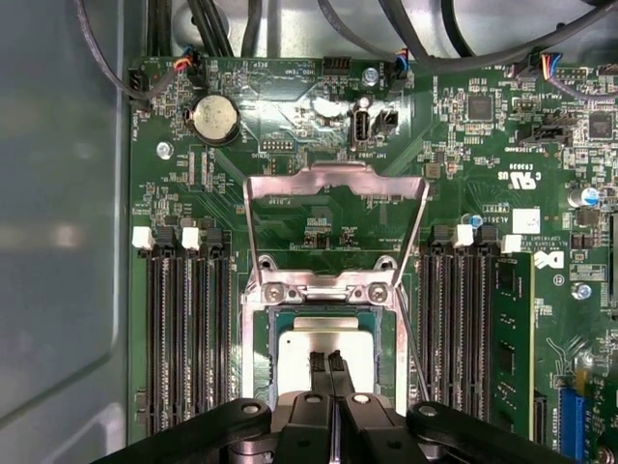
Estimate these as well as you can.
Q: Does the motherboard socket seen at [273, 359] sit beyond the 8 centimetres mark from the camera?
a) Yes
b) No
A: a
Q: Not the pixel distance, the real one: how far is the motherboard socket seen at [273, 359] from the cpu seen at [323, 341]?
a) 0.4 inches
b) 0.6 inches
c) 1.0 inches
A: c
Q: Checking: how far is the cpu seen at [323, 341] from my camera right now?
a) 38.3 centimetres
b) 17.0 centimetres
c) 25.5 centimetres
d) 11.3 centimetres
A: b
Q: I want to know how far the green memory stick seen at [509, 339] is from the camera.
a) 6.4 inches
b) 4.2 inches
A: a
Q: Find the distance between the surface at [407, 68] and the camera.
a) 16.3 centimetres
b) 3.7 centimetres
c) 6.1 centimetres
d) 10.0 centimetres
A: a
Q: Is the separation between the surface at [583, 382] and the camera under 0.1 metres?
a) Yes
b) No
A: b
